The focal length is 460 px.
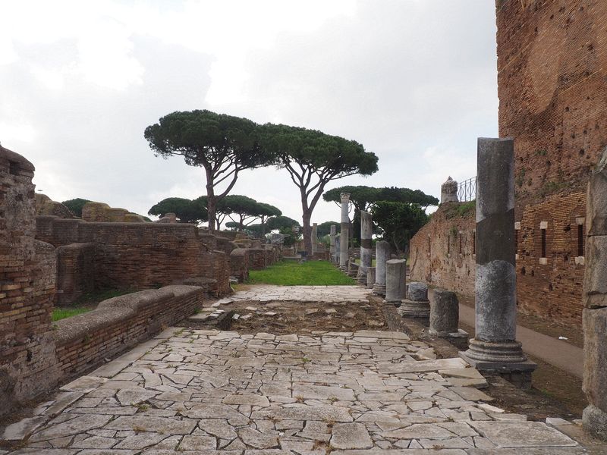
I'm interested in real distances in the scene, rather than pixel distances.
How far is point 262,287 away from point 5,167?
39.3 feet

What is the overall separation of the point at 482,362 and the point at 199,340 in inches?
154

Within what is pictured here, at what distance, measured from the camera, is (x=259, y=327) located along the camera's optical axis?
29.9 ft

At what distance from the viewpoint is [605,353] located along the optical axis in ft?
10.6

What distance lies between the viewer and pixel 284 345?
6883mm

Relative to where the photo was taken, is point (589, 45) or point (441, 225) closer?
point (589, 45)

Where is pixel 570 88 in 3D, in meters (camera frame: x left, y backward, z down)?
(-6.52, -11.27, -3.40)

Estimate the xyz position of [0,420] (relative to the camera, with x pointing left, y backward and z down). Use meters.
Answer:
(2.29, -3.49, 1.46)

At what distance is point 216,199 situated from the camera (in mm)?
33344

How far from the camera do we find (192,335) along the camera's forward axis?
23.7 feet

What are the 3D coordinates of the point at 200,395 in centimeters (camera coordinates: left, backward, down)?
(95, -428, 156)

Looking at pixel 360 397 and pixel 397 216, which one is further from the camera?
pixel 397 216

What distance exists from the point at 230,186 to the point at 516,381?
86.8 ft

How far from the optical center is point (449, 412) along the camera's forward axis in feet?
13.0

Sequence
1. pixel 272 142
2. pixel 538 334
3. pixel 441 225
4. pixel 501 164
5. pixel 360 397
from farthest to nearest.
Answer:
pixel 272 142 → pixel 441 225 → pixel 538 334 → pixel 501 164 → pixel 360 397

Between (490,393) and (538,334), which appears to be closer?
(490,393)

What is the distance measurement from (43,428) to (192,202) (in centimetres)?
4304

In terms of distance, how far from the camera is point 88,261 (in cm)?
1088

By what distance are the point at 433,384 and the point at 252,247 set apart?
24.9m

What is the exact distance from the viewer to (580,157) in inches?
430

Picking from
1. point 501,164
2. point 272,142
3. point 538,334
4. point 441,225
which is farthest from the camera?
point 272,142

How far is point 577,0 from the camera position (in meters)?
10.8

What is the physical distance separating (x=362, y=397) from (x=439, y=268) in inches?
657
